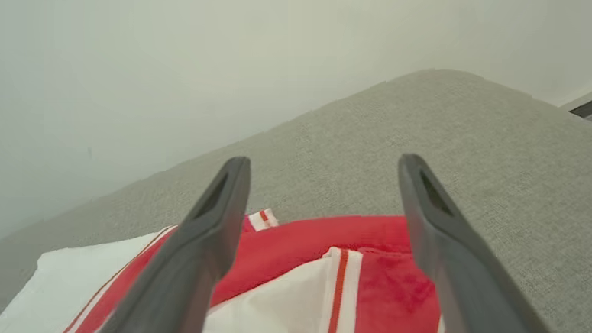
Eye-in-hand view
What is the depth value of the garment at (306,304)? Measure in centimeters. approximately 17.1 centimeters
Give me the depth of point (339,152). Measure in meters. approximately 0.339 meters
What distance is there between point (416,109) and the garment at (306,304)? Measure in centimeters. approximately 26.0 centimeters
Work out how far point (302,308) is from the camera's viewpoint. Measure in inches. approximately 6.6 inches
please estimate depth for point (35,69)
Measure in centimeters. approximately 49.8 centimeters
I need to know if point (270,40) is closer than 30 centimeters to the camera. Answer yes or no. no
